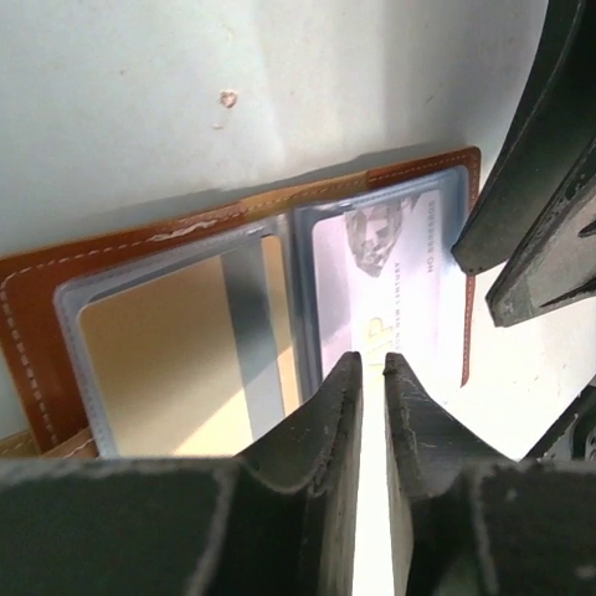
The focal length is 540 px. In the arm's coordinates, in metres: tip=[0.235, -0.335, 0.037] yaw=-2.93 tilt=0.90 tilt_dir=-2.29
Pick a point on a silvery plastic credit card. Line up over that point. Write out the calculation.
Silvery plastic credit card: pixel (388, 291)
Where the gripper would land: (334, 344)
Offset right in the picture ≈ 0.025 m
Offset up in the picture ≈ 0.010 m
Picture right, in the arm's axes = (cos(yaw), sin(yaw)) = (cos(-2.93), sin(-2.93)) = (-0.978, -0.210)
Picture up, in the arm's axes = (-sin(yaw), cos(yaw)) = (0.210, -0.978)
Move = offset right × picture right + offset up × picture up = 0.025 × (-0.978, -0.210) + 0.010 × (0.210, -0.978) = (-0.022, -0.015) m
Target = tip + move = (0.235, -0.335) + (-0.022, -0.015) = (0.213, -0.350) m
Length of the move = √((-0.022)² + (-0.015)²) = 0.027 m
Lined up before moving (within 0.02 m)? 0.027 ≥ 0.02, so no
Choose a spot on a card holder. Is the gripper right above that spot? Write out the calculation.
Card holder: pixel (237, 267)
Where the gripper would land: (334, 344)
Offset right in the picture ≈ -0.026 m
Offset up in the picture ≈ 0.030 m
Picture right, in the arm's axes = (cos(yaw), sin(yaw)) = (cos(-2.93), sin(-2.93)) = (-0.978, -0.210)
Picture up, in the arm's axes = (-sin(yaw), cos(yaw)) = (0.210, -0.978)
Move = offset right × picture right + offset up × picture up = -0.026 × (-0.978, -0.210) + 0.030 × (0.210, -0.978) = (0.032, -0.024) m
Target = tip + move = (0.235, -0.335) + (0.032, -0.024) = (0.267, -0.359) m
Length of the move = √(0.032² + (-0.024)²) = 0.040 m
Lined up (within 0.02 m)? 0.040 ≥ 0.02, so no
